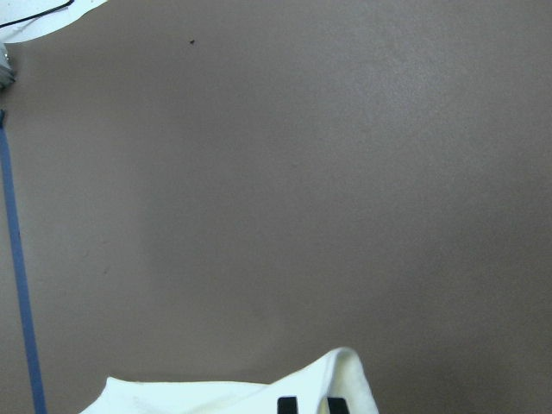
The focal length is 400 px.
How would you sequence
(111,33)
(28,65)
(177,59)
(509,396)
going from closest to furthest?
(509,396)
(177,59)
(111,33)
(28,65)

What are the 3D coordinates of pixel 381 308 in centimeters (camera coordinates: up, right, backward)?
(-5.6, 5.7, -21.8)

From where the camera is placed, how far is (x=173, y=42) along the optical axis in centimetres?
29.9

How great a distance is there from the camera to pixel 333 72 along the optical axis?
0.834 ft

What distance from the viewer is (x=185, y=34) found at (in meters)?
0.30

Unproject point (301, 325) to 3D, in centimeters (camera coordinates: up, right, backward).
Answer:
(-6.9, 1.4, -23.0)

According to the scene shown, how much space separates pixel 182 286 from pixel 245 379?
7.0 centimetres

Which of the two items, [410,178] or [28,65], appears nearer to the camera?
[410,178]

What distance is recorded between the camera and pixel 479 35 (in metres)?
0.23

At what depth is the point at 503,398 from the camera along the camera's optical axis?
193 mm

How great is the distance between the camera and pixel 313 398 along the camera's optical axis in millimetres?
192

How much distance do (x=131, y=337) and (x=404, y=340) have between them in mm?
172

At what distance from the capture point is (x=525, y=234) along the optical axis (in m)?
0.20

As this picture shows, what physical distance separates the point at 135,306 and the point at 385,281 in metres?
0.16

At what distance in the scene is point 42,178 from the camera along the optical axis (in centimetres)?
31.4

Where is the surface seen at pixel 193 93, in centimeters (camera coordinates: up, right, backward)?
(8.0, -6.0, -28.5)

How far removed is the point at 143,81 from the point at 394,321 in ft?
0.79

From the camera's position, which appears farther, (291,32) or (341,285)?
(291,32)

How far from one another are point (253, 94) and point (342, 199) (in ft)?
0.32

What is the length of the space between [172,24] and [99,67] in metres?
0.07

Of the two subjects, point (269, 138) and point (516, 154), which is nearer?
point (516, 154)

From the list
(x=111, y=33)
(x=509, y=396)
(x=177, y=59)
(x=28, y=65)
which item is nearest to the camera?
(x=509, y=396)

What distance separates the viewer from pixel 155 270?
26.7 cm
